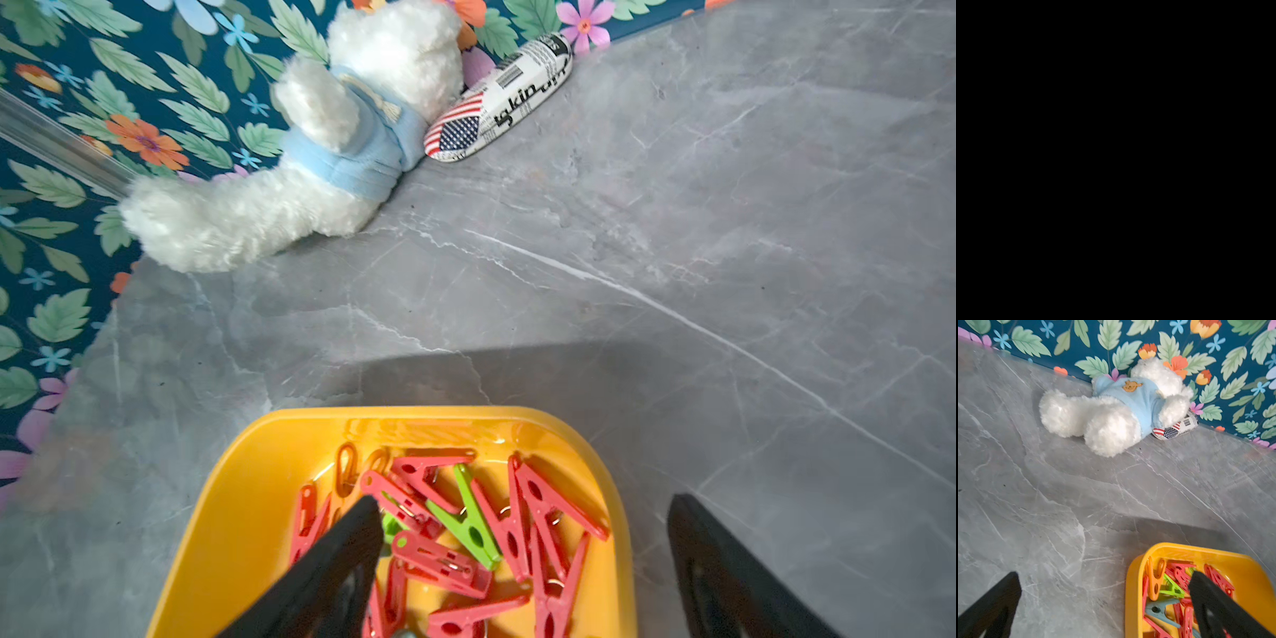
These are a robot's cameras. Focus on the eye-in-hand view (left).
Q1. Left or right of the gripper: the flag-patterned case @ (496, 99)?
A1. left

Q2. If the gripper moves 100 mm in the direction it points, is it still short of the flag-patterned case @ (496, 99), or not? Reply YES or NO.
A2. YES

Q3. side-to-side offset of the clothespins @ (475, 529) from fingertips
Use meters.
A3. left: 0.024 m

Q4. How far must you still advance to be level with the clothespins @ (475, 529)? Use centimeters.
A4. 6.7 cm

